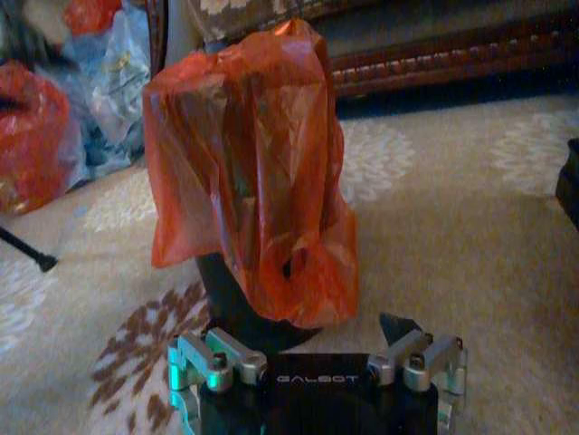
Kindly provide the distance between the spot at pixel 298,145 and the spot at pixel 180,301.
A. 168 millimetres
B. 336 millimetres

B. 336 millimetres

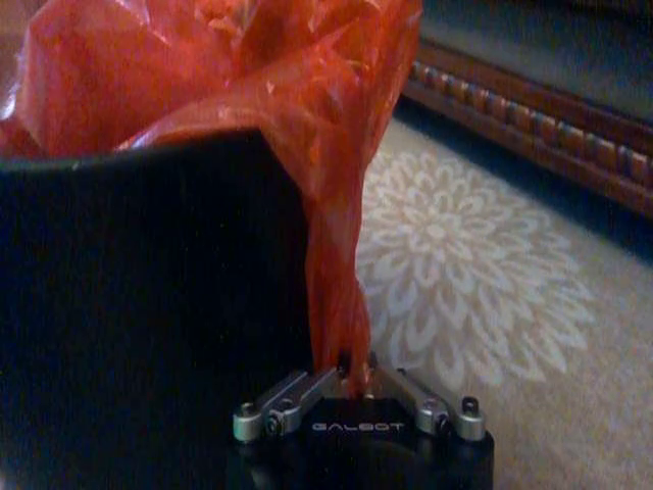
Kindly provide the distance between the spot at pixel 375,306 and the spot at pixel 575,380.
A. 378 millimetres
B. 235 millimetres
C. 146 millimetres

B. 235 millimetres

